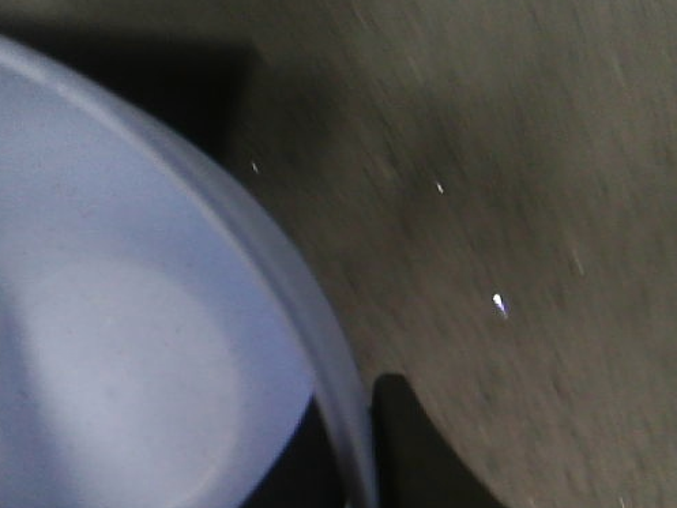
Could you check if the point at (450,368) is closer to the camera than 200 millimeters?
no
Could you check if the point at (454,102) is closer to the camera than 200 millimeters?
no
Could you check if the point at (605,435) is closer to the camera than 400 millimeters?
yes
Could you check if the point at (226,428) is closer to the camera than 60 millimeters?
no
